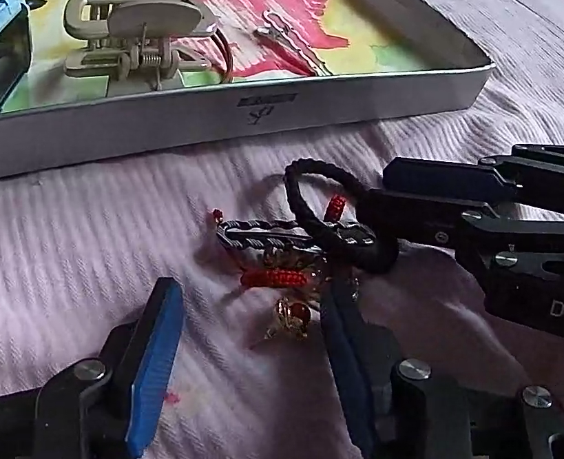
Prompt: distance from camera to pixel (250, 406)?
Response: 0.098 metres

Prompt: Which would the camera see as farther away: pixel (200, 334) or pixel (159, 34)?
Response: Pixel (159, 34)

Prompt: Taking pixel (253, 351) as the reference, how far behind it is pixel (260, 97) in depth?
Response: 0.031 metres

Prompt: Which one is closer to the lens, pixel (401, 429) or pixel (363, 117), in this image?
Response: Pixel (401, 429)

Prompt: what is distance between pixel (250, 406) and pixel (363, 117)
Response: 0.140 metres

